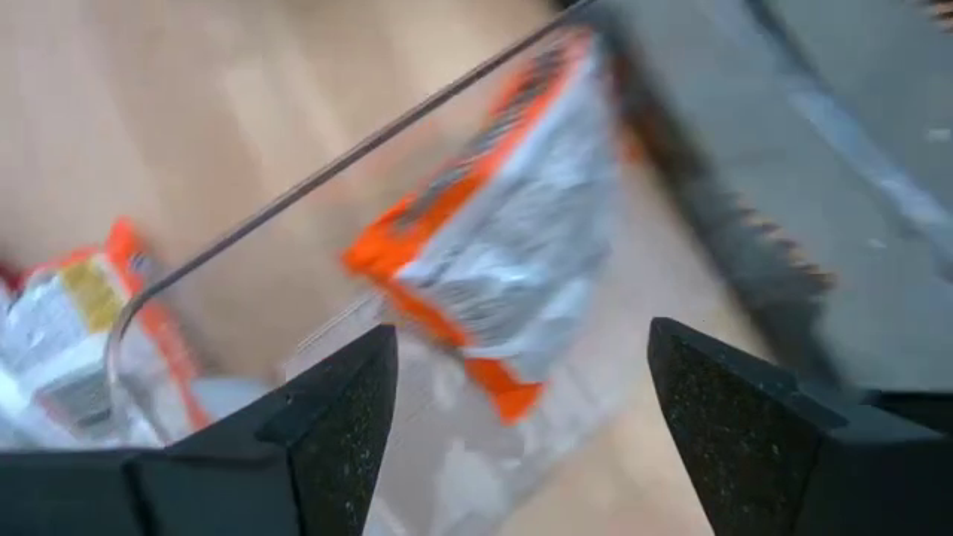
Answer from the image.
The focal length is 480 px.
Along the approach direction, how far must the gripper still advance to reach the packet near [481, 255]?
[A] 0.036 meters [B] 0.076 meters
B

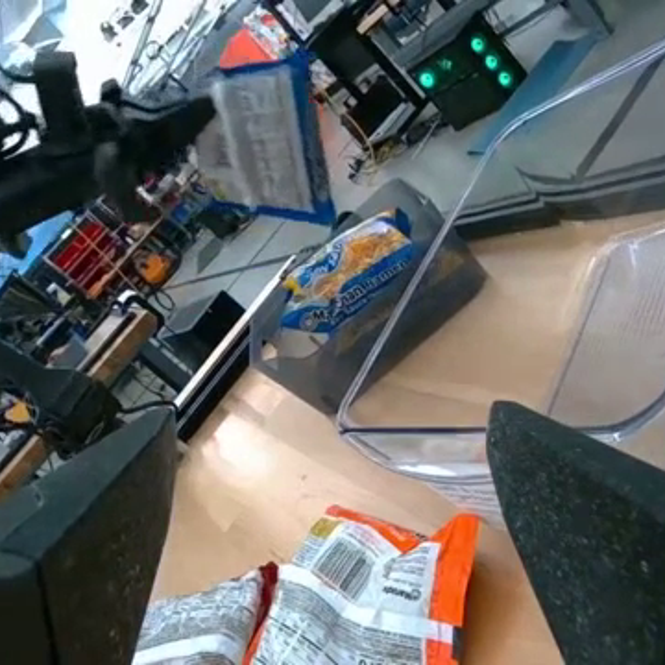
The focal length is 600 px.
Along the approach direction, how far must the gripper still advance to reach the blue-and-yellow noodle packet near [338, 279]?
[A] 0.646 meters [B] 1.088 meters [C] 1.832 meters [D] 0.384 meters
D

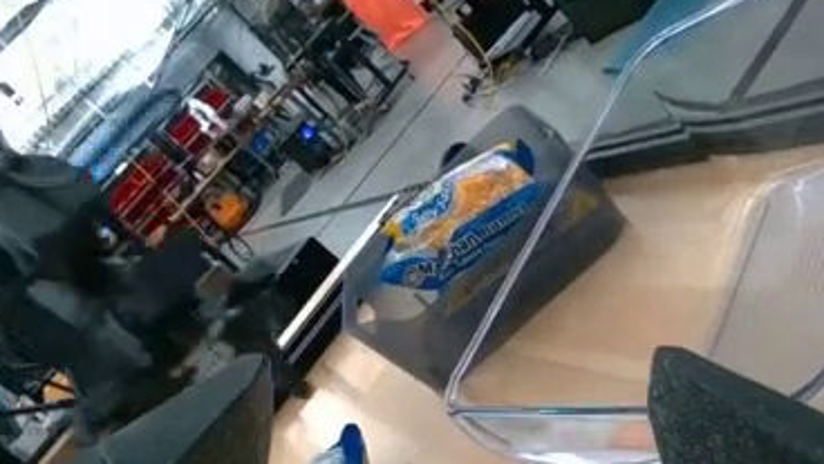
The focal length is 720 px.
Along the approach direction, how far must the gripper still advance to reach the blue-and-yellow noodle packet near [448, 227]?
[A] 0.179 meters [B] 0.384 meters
B

